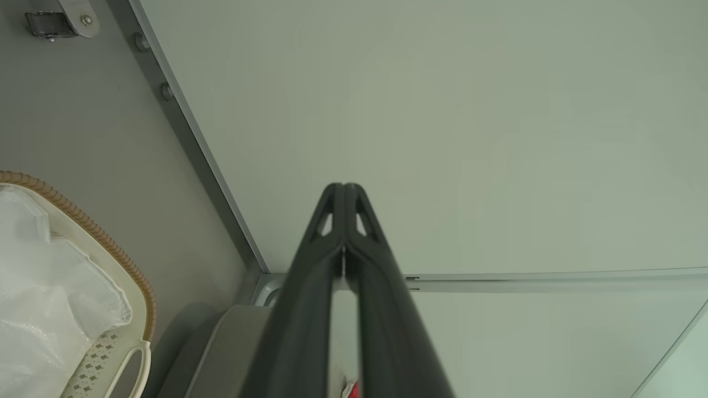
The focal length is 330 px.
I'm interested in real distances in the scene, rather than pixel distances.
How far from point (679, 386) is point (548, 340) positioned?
1.516 ft

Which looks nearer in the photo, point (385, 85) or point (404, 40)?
point (404, 40)

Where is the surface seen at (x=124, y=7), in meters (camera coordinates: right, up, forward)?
(-0.423, 0.354, 0.549)

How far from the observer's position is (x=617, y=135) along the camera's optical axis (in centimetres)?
55.2

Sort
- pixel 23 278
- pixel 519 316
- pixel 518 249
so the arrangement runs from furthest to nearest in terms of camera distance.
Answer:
pixel 519 316 → pixel 518 249 → pixel 23 278

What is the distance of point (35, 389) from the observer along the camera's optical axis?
348mm

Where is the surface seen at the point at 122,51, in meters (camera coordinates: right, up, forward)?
(-0.420, 0.267, 0.549)

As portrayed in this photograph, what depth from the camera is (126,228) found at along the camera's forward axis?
1.817 feet

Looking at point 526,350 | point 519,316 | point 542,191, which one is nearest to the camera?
point 542,191

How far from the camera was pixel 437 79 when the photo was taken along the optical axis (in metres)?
0.533

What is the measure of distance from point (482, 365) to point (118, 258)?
3.619 feet

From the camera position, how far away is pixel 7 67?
37.1 centimetres

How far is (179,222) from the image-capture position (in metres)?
0.687

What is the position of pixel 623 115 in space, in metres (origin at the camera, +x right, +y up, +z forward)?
(0.429, 0.134, 0.528)

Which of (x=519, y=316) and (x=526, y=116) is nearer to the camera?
(x=526, y=116)

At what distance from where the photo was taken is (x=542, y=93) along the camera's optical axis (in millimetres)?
525

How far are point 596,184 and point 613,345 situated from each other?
0.602 meters

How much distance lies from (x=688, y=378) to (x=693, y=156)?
0.839 meters

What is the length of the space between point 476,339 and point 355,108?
0.802m

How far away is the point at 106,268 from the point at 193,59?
1.216 ft

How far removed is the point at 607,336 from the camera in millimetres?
921

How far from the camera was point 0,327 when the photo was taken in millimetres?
325

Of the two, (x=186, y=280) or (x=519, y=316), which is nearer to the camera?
(x=186, y=280)
